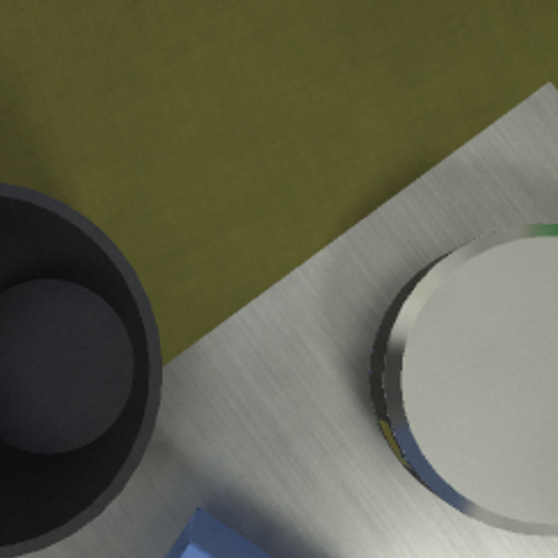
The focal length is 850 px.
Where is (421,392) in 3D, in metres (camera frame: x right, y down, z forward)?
(0.038, 0.031, 0.237)

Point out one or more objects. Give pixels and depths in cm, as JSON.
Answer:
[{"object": "can", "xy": [543, 378], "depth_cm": 23.9}]

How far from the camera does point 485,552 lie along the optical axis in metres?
0.268

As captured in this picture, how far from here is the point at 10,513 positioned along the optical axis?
20.7 cm

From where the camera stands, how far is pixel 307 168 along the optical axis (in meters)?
0.277

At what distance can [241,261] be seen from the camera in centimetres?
27.3

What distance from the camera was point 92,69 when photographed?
0.277 meters

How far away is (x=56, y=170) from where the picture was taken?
27.4cm

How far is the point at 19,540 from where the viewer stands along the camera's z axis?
0.613ft

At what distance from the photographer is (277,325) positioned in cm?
27.2
